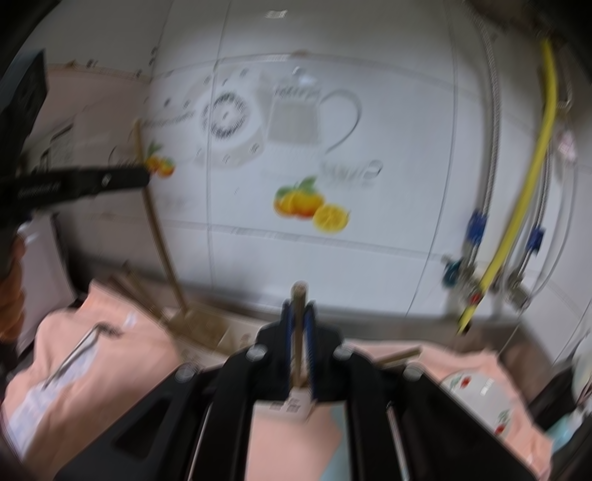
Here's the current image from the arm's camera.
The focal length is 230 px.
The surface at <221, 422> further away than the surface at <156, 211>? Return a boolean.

False

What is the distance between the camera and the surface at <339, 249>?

~31.2 cm

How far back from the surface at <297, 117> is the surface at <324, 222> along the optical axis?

~5.2 cm

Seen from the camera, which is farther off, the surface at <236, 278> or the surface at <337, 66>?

The surface at <236, 278>

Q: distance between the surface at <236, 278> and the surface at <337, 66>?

~34.1 cm

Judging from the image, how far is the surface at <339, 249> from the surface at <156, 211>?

~30.0 cm

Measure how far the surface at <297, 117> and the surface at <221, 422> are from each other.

~29.3 cm

